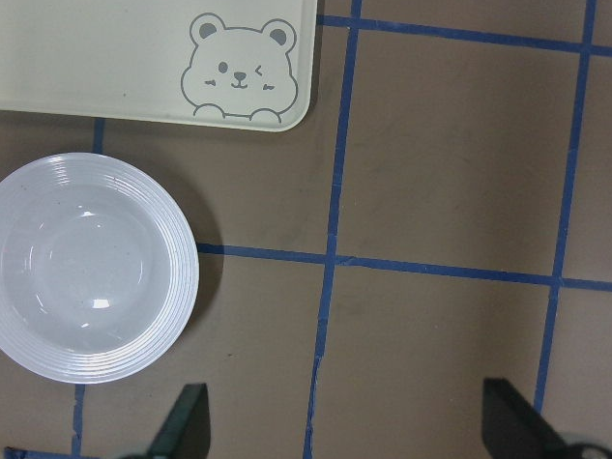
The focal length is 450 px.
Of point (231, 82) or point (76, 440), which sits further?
point (76, 440)

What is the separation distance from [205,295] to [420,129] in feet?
0.912

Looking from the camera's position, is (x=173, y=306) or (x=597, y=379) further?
(x=597, y=379)

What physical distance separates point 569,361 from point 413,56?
361 mm

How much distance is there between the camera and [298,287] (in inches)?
18.40

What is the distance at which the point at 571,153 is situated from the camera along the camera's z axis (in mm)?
458

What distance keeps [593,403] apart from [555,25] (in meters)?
0.399

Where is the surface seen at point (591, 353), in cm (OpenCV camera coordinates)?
(30.4, 13.2, 47.5)

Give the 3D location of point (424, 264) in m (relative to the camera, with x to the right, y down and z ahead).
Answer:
(0.124, 0.036, 0.466)

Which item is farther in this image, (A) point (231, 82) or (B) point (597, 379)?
(B) point (597, 379)

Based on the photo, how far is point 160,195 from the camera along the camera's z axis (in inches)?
16.83

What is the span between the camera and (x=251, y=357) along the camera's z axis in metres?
0.473

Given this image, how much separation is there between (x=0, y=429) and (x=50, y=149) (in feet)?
0.994

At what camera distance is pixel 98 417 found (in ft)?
1.565

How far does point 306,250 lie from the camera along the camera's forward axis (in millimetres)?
465

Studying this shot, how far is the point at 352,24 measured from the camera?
1.467 feet

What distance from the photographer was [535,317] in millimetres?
472

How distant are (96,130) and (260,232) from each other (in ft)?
0.635

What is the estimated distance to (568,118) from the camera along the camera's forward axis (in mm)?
455

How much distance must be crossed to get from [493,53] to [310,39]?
7.26 inches

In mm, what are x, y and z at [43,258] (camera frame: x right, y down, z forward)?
(-264, 29, 453)
